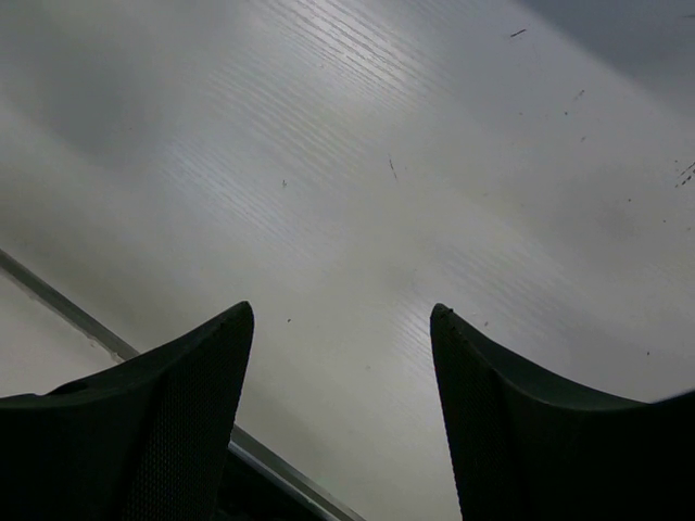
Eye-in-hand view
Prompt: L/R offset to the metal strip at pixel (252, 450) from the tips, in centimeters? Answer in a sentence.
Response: The side offset from the fingertips to the metal strip at pixel (252, 450) works out to 8.1 cm to the left.

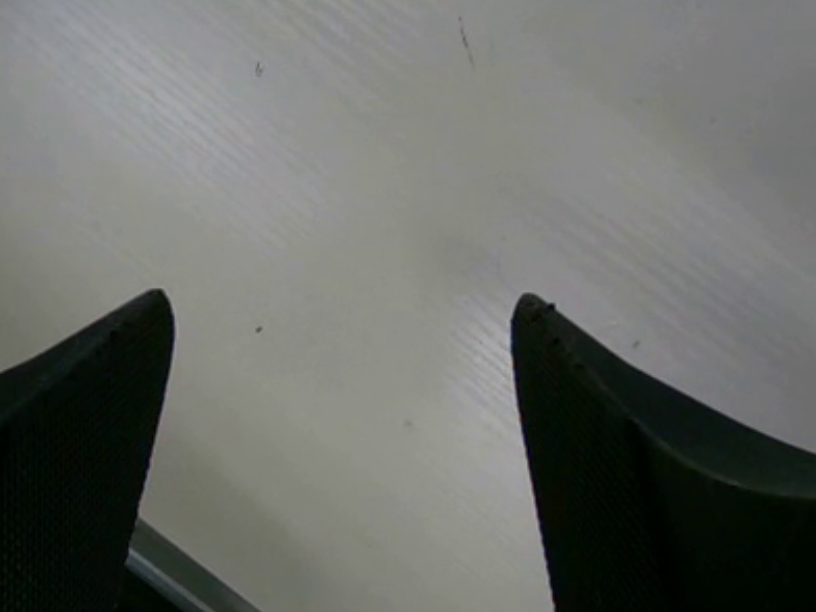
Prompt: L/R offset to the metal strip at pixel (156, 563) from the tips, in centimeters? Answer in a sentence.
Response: The side offset from the fingertips to the metal strip at pixel (156, 563) works out to 8.7 cm to the left.

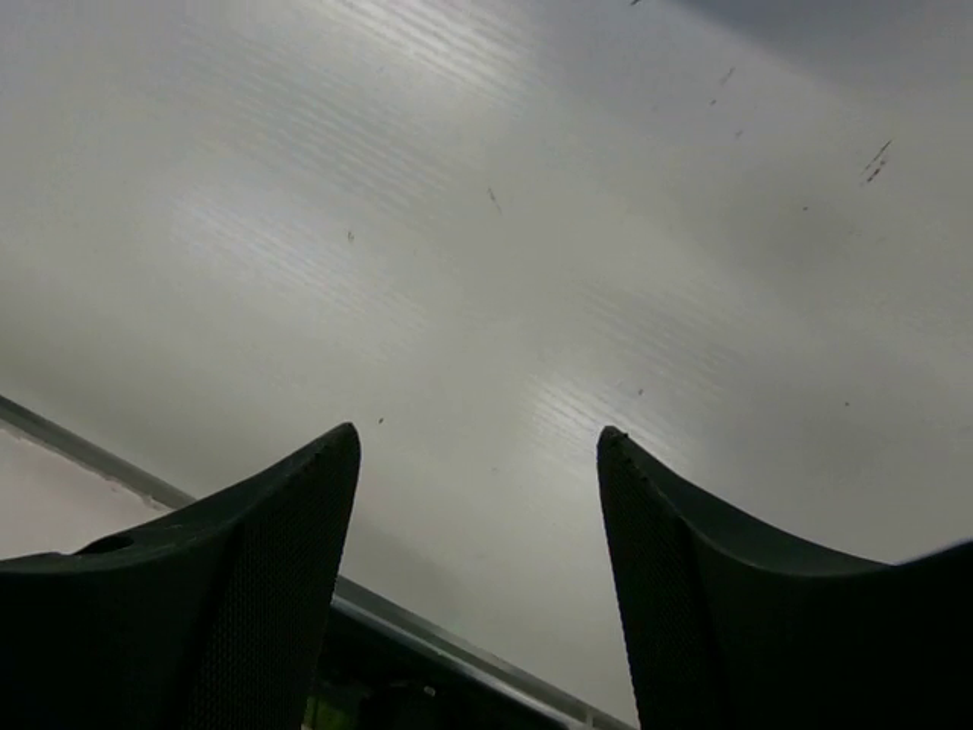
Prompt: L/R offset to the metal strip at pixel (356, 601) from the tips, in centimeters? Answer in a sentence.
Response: The side offset from the fingertips to the metal strip at pixel (356, 601) works out to 8.3 cm to the left.

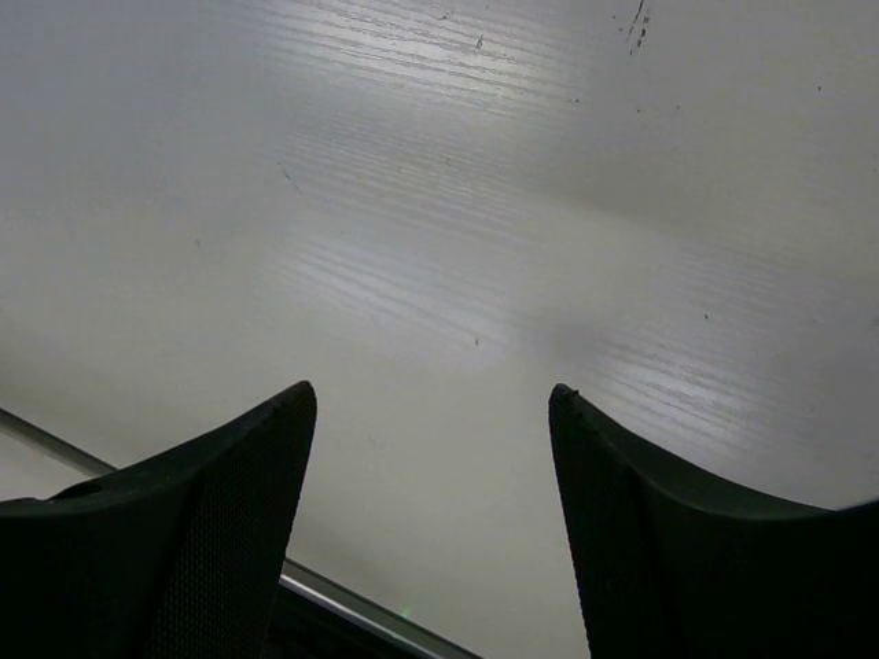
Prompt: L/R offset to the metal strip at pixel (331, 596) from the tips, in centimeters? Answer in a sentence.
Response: The side offset from the fingertips to the metal strip at pixel (331, 596) works out to 7.2 cm to the left.

